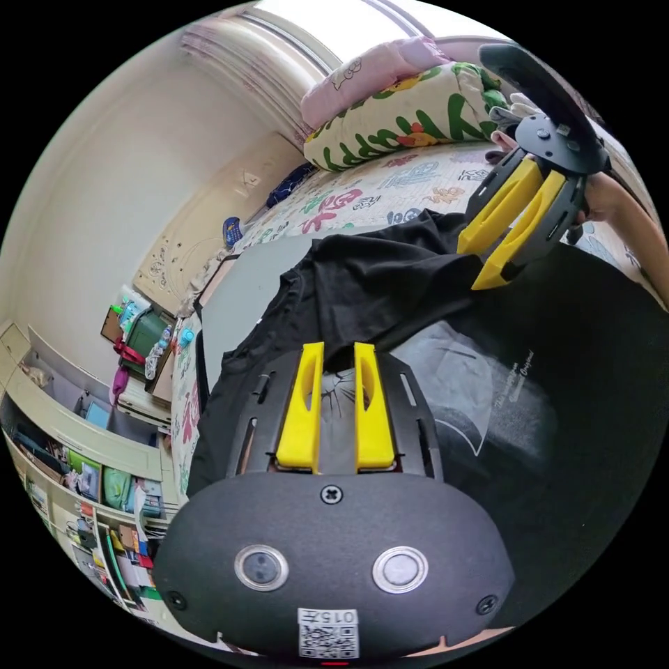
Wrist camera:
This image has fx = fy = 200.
Operator: Is the spot at (242, 380) less than 700 millimetres from the camera?
a. No
b. Yes
Robot: b.
Operator: Is the spot at (389, 318) less than 400 millimetres from the camera?
a. No
b. Yes
Robot: b.
Operator: Is the spot at (259, 213) less than 1000 millimetres from the camera?
a. No
b. Yes
Robot: a.
Operator: Is the spot at (384, 311) less than 440 millimetres from the camera?
a. Yes
b. No
Robot: a.
